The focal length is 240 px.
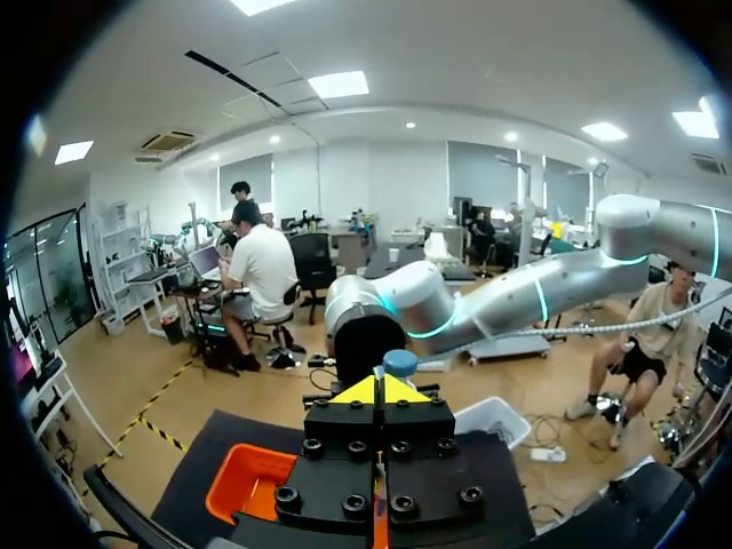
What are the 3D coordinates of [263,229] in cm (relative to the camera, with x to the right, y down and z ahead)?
(-77.5, -38.7, 150.3)

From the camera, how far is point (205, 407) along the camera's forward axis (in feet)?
4.12

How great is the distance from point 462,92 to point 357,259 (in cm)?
276.3

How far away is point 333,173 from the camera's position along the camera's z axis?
4391 millimetres

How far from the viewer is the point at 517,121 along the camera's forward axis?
250.6 centimetres

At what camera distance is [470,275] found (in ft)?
4.74

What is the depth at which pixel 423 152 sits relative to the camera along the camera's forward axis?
14.081 feet

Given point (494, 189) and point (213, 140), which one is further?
point (494, 189)

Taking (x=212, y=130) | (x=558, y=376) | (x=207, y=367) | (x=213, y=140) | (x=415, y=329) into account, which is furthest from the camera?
(x=213, y=140)

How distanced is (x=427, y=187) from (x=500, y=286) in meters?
4.69

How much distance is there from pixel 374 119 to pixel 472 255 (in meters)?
2.90

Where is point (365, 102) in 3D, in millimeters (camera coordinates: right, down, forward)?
(-157, -2465, 2581)

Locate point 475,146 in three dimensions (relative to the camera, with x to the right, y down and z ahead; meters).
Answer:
(2.061, -2.921, 4.208)

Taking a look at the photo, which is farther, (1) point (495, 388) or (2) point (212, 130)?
(2) point (212, 130)

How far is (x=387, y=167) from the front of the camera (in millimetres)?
4407

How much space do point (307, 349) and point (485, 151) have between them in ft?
16.39

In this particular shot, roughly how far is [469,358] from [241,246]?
190.1cm

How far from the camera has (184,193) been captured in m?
3.82

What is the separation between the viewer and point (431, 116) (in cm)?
282.7

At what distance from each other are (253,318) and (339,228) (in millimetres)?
2903

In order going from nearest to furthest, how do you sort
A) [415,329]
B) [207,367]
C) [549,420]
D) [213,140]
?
[415,329] < [549,420] < [207,367] < [213,140]

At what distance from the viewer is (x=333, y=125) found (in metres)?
3.22
